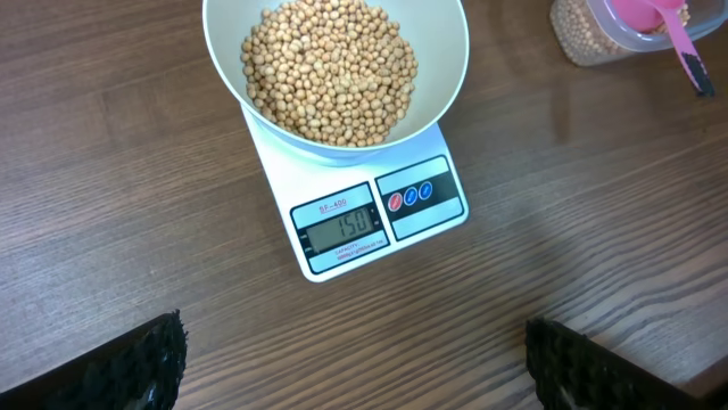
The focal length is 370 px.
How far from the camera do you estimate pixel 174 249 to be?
28.3cm

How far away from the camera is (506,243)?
0.34 meters

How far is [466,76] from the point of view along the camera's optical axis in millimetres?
362

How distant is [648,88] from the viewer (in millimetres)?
408

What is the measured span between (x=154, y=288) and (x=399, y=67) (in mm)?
253

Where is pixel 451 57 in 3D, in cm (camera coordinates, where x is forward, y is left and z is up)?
(25.8, -6.0, 10.4)

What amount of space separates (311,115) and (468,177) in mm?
161

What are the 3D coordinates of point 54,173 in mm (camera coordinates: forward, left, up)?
(275, 235, 24)

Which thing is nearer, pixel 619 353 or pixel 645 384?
pixel 645 384

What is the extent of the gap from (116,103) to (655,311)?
1.726ft

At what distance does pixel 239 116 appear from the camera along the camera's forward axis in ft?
1.02

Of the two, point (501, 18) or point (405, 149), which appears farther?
point (501, 18)

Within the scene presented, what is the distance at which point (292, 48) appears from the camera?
0.27 metres

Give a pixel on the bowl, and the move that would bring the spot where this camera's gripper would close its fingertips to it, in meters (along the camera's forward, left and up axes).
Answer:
[448, 68], offset (0.163, -0.059, 0.130)

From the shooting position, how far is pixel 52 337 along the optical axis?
0.26 meters

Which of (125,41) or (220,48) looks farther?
(125,41)

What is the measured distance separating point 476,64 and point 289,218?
0.24m

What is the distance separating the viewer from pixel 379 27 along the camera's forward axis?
0.968ft
